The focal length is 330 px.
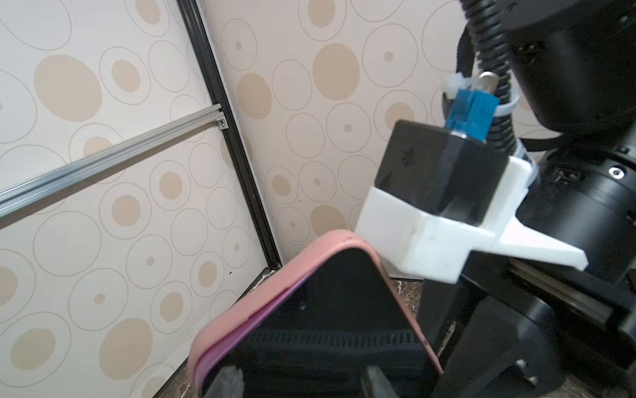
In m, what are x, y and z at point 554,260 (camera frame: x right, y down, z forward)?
(0.091, 0.022, 0.133)

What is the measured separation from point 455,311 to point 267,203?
793 mm

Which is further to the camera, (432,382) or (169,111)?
(169,111)

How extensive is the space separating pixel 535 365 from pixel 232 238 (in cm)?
79.6

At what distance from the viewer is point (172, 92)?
2.398ft

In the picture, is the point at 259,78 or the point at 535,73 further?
the point at 259,78

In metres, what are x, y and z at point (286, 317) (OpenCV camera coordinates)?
(-0.011, 0.036, 0.109)

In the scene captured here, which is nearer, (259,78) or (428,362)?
(428,362)

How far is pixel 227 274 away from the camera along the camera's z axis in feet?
2.796

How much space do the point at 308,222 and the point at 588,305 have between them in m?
0.763

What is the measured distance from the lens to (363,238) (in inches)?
4.89

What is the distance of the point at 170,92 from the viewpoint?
2.387ft

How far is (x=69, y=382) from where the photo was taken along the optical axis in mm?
538

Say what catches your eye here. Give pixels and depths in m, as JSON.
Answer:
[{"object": "pink phone case", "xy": [240, 310], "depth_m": 0.108}]

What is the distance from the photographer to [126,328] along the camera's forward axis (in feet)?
2.054

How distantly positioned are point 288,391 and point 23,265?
0.585 metres

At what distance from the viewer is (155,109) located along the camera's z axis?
0.693m

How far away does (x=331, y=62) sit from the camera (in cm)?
68.1
